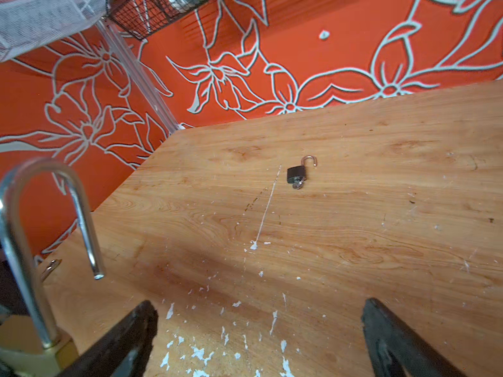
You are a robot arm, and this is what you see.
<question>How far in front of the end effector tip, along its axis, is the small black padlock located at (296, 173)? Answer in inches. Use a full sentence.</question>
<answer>The along-axis distance from the fingertips to the small black padlock located at (296, 173) works out to 11.0 inches.</answer>
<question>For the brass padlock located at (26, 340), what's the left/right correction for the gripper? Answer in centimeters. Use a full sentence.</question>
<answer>In the left-right direction, the brass padlock located at (26, 340) is displaced from the claw by 11.5 centimeters left.</answer>
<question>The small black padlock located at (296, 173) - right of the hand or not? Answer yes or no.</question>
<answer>Yes.</answer>
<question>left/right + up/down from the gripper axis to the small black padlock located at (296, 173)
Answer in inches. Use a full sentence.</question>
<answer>In the gripper's own frame, pointing the fingers straight at the small black padlock located at (296, 173) calls for a shift of 2.6 inches right and 2.4 inches down.</answer>
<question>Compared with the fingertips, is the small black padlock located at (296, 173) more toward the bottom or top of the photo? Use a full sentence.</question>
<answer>The small black padlock located at (296, 173) is closer to the top edge than the fingertips.</answer>
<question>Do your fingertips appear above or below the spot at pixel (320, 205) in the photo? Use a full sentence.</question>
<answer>In the photo, the fingertips are below the spot at pixel (320, 205).</answer>
